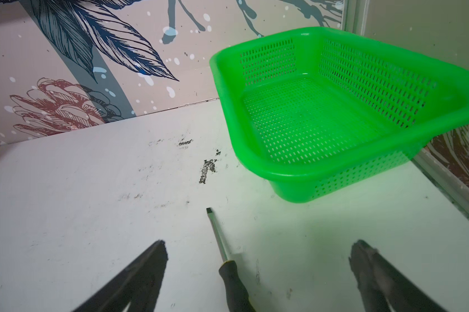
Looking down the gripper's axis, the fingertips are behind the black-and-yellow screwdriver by 2.2 cm.
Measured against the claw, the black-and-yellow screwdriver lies left.
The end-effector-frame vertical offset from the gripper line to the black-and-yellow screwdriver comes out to 9.0 cm down.
